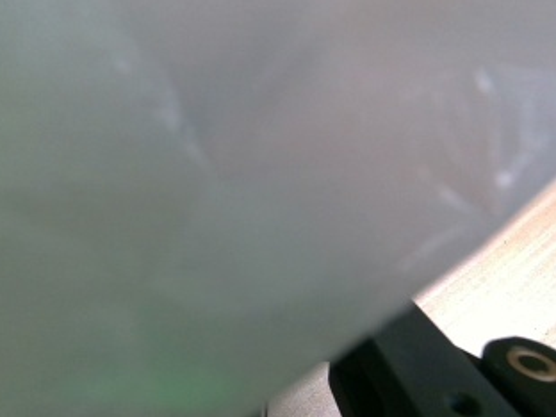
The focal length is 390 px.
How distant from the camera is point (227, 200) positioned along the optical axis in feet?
0.307

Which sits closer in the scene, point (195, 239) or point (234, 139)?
point (195, 239)

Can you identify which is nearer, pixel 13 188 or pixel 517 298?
pixel 13 188

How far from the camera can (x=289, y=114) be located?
114 millimetres

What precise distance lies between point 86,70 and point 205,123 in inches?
1.61

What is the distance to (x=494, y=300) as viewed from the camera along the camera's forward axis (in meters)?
0.137

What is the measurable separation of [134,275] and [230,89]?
0.065 metres

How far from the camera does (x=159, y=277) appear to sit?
0.083m

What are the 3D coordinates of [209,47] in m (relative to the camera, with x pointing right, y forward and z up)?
(-0.022, 0.123, 0.052)

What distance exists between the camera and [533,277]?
0.479ft

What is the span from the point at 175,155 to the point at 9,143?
1.70 inches

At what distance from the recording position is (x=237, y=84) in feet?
0.395

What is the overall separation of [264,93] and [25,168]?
2.73 inches

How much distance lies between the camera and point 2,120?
99 millimetres

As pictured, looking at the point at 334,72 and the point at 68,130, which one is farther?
the point at 334,72

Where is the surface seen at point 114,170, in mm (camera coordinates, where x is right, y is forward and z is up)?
(-42, 97, 10)

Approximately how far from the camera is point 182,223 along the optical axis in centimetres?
9.0

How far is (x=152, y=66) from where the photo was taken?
121 millimetres

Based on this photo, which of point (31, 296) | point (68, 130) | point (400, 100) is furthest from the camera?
point (400, 100)

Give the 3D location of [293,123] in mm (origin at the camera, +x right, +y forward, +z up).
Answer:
(4, 113, 25)

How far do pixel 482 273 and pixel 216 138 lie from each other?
4.12 inches

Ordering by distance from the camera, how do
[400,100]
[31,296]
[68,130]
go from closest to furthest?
[31,296] < [68,130] < [400,100]
